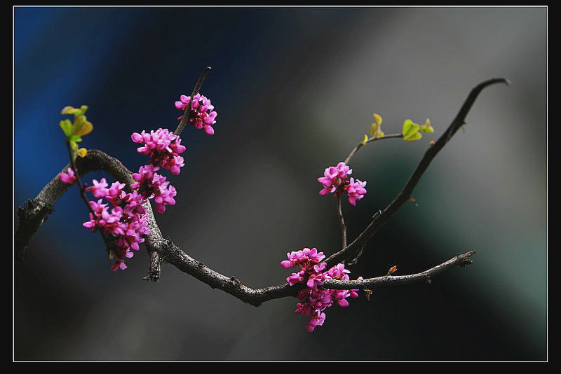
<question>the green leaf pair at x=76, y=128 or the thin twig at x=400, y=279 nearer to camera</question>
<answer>green leaf pair</answer>
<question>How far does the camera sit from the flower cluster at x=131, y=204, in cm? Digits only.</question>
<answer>40</answer>
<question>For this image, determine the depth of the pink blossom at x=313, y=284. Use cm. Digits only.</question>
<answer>42</answer>
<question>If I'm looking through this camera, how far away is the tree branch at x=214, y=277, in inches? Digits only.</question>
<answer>17</answer>
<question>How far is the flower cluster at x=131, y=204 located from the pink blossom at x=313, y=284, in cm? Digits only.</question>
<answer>15</answer>
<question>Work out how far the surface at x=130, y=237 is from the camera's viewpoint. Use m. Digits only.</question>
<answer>0.41</answer>
